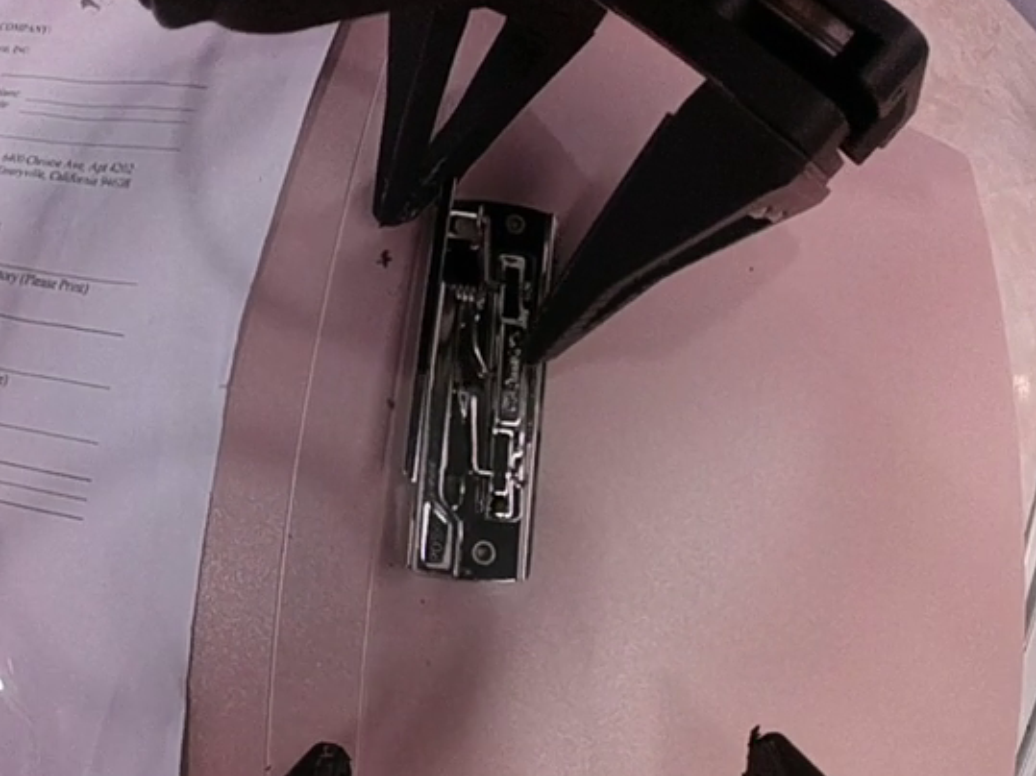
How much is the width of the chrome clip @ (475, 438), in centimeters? 3.1 centimeters
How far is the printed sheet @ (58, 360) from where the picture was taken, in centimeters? 13.6 centimeters
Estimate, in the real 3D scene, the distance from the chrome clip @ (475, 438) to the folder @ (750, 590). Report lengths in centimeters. 8.6 centimeters
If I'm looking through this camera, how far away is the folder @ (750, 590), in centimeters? 17.7 centimeters
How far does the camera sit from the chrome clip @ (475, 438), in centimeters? 15.8 centimeters
